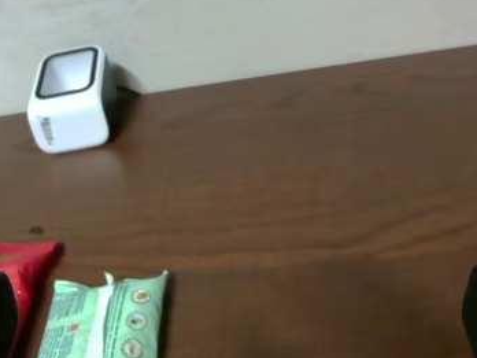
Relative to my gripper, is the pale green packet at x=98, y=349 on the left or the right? left
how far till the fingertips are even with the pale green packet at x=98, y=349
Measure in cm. roughly 11.0 cm
